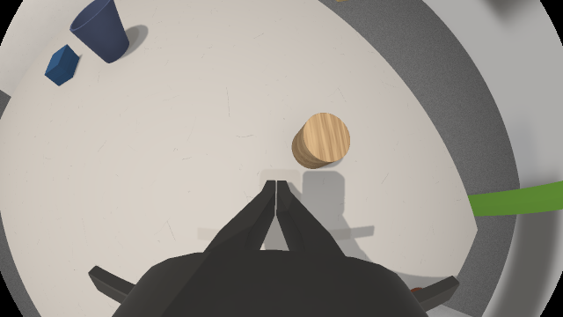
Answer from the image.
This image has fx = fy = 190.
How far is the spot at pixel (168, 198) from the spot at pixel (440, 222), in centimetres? 35.3
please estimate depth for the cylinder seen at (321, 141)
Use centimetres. 14.4
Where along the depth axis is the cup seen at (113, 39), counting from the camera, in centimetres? 13.1
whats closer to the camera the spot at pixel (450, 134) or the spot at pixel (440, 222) spot at pixel (440, 222)
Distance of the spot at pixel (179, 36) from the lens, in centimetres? 18.4
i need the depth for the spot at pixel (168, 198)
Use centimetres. 15.1
